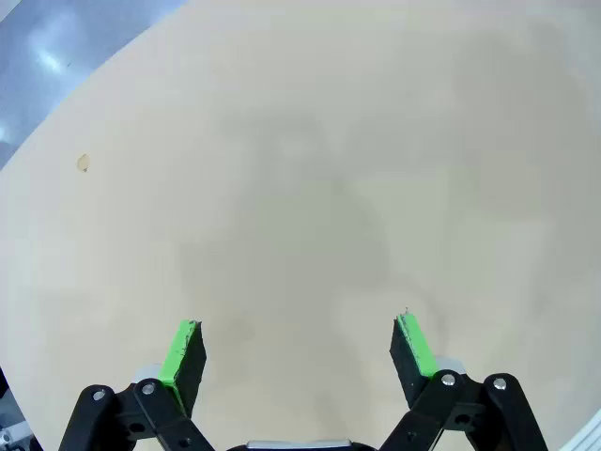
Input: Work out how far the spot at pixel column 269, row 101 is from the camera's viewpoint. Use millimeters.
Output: 273 millimeters.
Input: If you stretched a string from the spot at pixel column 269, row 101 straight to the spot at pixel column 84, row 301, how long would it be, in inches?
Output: ~9.7 inches
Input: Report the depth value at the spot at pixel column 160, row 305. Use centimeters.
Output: I'd estimate 26.1 centimeters.
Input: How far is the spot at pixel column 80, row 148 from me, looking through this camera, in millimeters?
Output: Its depth is about 290 millimeters.
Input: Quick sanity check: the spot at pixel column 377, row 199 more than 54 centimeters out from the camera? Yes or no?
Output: no
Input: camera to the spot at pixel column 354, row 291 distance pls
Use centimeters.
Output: About 24.7 centimeters from the camera.
